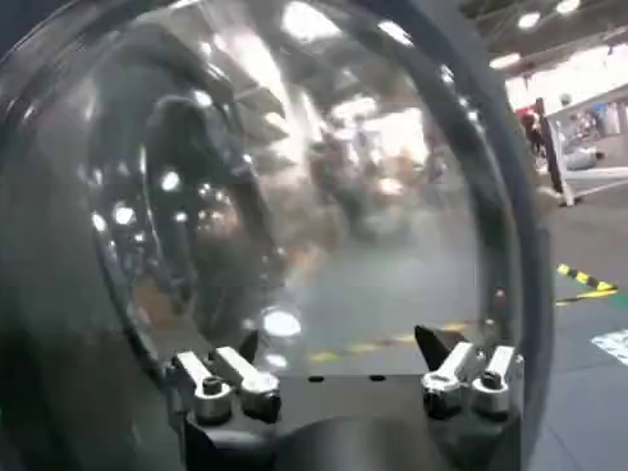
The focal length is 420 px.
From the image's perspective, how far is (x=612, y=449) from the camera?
527 mm

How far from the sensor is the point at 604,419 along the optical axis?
0.58 meters

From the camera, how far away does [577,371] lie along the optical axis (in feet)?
2.34

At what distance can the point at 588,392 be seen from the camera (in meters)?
0.65

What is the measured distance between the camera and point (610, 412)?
0.59 meters

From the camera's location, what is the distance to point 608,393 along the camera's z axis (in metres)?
0.63

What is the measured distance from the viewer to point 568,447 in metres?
0.55
